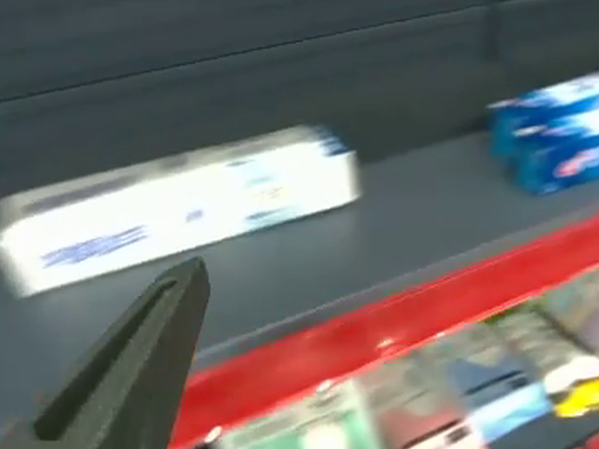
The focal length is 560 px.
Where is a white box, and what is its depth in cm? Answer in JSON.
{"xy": [174, 206], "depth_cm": 37.1}
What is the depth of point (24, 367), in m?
0.321
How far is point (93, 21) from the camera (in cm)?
46.9
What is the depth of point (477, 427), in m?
0.722
